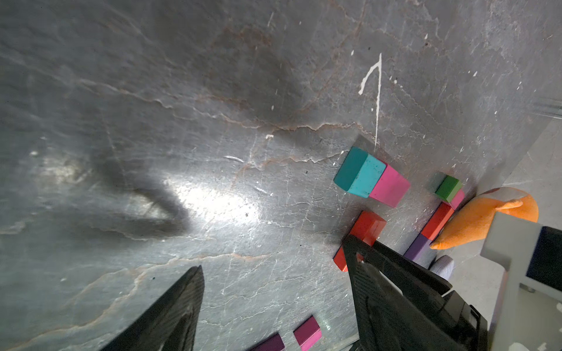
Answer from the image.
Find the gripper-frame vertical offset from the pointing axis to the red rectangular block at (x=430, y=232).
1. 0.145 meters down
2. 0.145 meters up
1.
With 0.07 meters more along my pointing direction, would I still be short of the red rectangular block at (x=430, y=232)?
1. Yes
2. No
1.
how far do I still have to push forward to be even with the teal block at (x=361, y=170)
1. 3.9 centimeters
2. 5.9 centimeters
2.
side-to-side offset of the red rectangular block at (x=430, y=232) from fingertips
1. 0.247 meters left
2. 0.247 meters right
2.
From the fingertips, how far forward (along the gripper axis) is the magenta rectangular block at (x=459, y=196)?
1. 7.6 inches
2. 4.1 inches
1.
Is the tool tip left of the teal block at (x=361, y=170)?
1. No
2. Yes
2.
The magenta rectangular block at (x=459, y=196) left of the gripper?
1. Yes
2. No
2.
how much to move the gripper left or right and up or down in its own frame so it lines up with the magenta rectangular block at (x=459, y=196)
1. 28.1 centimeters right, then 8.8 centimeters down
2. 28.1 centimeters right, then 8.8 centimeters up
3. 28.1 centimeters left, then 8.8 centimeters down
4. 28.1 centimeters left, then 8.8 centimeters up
1.
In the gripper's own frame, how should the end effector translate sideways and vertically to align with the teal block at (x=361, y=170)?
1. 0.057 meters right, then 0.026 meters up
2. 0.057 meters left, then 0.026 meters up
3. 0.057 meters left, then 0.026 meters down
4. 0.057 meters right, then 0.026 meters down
1.
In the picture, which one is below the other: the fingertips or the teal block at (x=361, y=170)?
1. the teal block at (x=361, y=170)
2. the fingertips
2.
